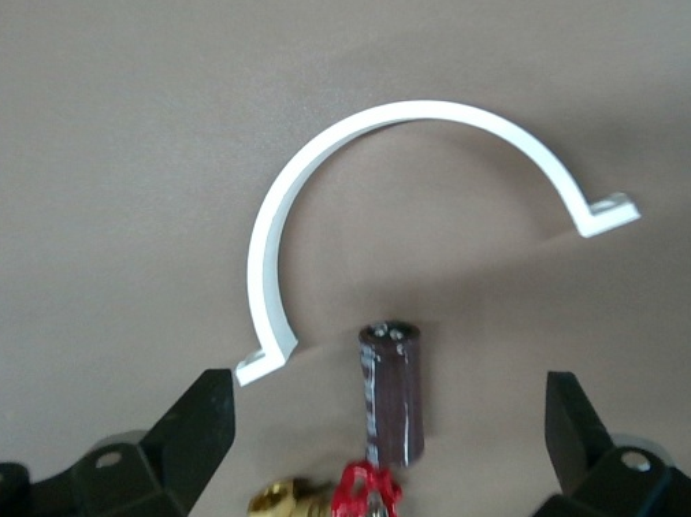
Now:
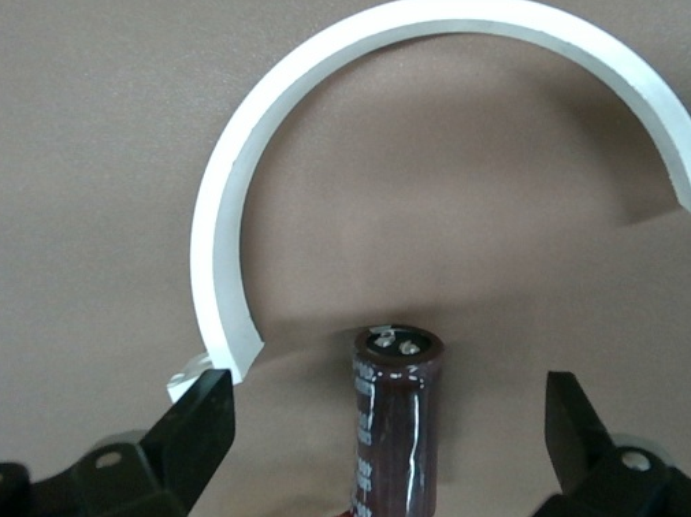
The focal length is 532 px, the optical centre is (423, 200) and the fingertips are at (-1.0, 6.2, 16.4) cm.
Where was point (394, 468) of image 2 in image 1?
[391, 418]
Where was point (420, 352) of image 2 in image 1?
[404, 337]
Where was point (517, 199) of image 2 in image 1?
[465, 227]
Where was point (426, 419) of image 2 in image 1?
[412, 382]
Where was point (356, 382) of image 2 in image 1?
[362, 360]
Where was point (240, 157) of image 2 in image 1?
[276, 214]
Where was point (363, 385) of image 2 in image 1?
[366, 361]
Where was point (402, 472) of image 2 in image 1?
[397, 420]
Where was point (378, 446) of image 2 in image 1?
[379, 404]
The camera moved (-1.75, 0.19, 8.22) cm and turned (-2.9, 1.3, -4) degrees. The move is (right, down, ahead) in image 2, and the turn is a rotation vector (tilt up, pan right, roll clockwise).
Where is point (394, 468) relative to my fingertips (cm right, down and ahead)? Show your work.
In image 1: (391, 418)
Lens distortion: small
Corrected for the turn = (391, 418) rotated by (2.9, -1.3, 4) degrees = (366, 384)
Parallax in y = 384 - 468 = -84 px
Pixels from centre = 384 - 200 = 184 px
Depth = (focal length * move down - pixels from centre * move ahead) / parallax = (532 * 0.19 - 184 * 8.22) / (-84) = (101.08 - 1512.48) / (-84) = -1411.4 / (-84) = 16.8 cm
Right of the camera = (x - centre x) * depth / focal length = (394 - 423) * 16.8 / 532 = -0.9 cm
Down from the camera = (y - centre y) * depth / focal length = (468 - 200) * 16.8 / 532 = 8.5 cm
Offset = (right, down, depth) - fingertips = (-0.9, 8.5, 16.8) - (-1.0, 6.2, 16.4) = (0.1, 2.3, 0.4) cm
Between the fingers? no
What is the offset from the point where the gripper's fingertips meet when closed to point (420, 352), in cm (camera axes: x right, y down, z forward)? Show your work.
In image 1: (404, 337)
Lens distortion: small
Corrected for the turn = (404, 337) rotated by (2.9, -1.3, 4) degrees = (384, 307)
Parallax in y = 307 - 352 = -45 px
Pixels from centre = 307 - 200 = 107 px
Depth = (focal length * move down - pixels from centre * move ahead) / parallax = (532 * 0.19 - 107 * 8.22) / (-45) = (101.08 - 879.54) / (-45) = -778.46 / (-45) = 17.3 cm
Right of the camera = (x - centre x) * depth / focal length = (420 - 423) * 17.3 / 532 = -0.1 cm
Down from the camera = (y - centre y) * depth / focal length = (352 - 200) * 17.3 / 532 = 4.9 cm
Offset = (right, down, depth) - fingertips = (-0.1, 4.9, 17.3) - (-1.0, 6.2, 16.4) = (0.9, -1.3, 0.9) cm
Between the fingers? maybe
